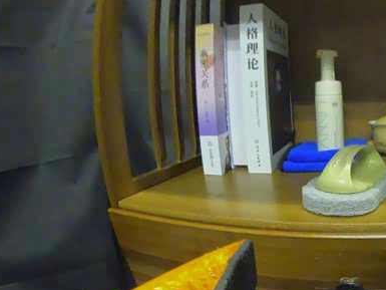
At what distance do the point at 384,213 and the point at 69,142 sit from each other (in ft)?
2.806

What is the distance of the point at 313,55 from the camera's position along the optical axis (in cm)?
56.5

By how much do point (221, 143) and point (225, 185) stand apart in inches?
3.28

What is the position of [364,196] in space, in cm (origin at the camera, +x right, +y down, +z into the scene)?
(14.6, 5.5, 25.6)

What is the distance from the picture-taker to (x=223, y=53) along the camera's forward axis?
47.2 cm

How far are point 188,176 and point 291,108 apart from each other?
0.255 m

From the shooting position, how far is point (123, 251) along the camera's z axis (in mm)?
374

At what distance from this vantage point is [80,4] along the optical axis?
90.4 cm

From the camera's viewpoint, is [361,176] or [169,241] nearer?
[361,176]

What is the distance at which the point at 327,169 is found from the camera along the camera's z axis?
0.936 ft

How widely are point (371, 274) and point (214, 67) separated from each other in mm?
356

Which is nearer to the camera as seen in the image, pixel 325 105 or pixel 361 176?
pixel 361 176

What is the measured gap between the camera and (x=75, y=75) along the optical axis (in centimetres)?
92.3

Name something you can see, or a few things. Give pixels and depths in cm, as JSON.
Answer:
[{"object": "cabinet", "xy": [361, 224], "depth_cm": 24.1}, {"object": "white pump bottle", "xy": [329, 102], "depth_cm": 47.0}, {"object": "green handled brush", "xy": [351, 179], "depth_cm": 26.8}, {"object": "folded blue cloth", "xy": [311, 153], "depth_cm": 44.4}, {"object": "drawer", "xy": [341, 269], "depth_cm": 24.1}]

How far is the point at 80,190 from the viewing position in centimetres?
92.6

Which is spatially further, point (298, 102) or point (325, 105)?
point (298, 102)

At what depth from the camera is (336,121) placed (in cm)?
47.1

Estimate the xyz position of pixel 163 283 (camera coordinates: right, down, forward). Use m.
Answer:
(-0.017, 0.060, 0.118)
